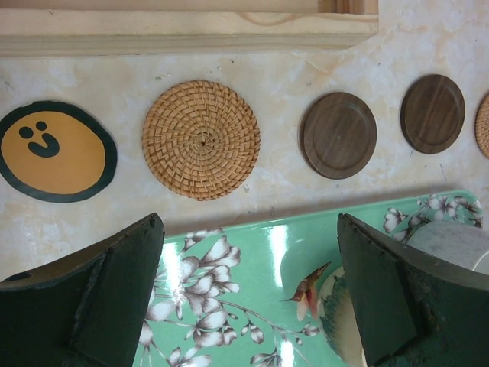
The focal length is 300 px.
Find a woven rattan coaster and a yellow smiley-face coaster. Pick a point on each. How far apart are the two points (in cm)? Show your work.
Woven rattan coaster: at (201, 131), depth: about 27.0 cm
Yellow smiley-face coaster: at (58, 154), depth: about 24.3 cm
Gap across the image: about 11.6 cm
Depth gap = 27.0 - 24.3 = 2.7 cm
Straight-line distance = sqrt(gap across the image^2 + depth gap^2) = sqrt(11.6^2 + 2.7^2) = 11.9 cm
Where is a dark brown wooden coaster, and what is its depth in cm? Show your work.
Pixel: (433, 106)
Edges: (421, 151), (443, 76)
Size in the image = sqrt((443 - 421)^2 + (151 - 76)^2) = 78 px
Actual size: about 8.9 cm
Depth = focal length * actual size / size in the image = 300 * 8.9 / 78 = 34.2 cm
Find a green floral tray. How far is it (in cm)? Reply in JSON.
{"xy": [218, 313], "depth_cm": 30.0}
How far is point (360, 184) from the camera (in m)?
0.332
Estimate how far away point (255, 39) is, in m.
0.237
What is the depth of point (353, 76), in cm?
31.1
